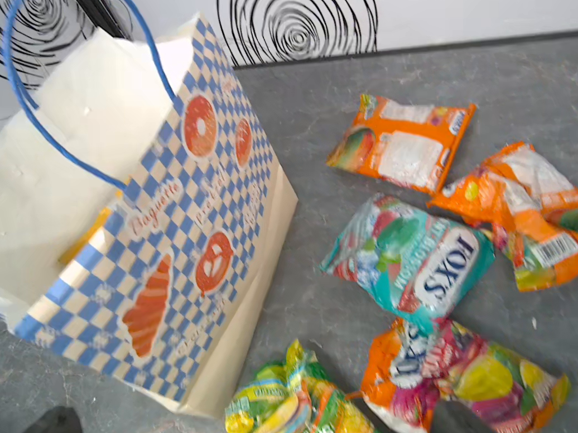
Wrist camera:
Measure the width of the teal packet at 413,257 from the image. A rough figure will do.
5in
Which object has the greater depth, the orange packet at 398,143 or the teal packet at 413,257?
The orange packet
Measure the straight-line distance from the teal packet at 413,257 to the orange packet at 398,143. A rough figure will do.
6in
